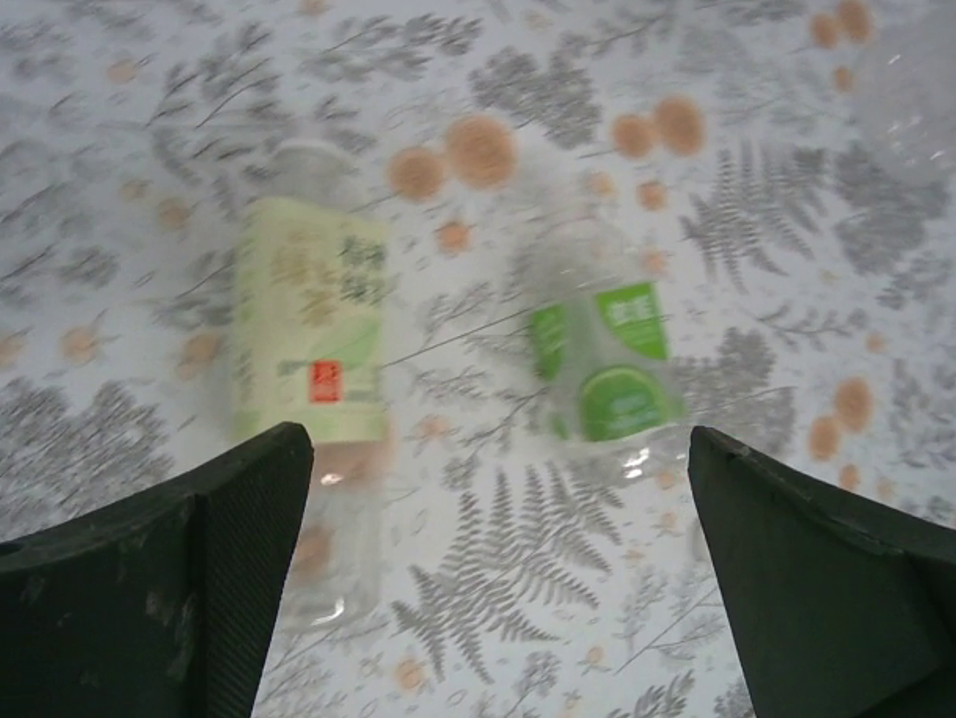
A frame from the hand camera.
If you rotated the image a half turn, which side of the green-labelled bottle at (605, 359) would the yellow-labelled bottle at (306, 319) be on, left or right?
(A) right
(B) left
A
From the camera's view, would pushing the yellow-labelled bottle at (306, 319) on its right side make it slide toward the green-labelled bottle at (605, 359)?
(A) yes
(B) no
B
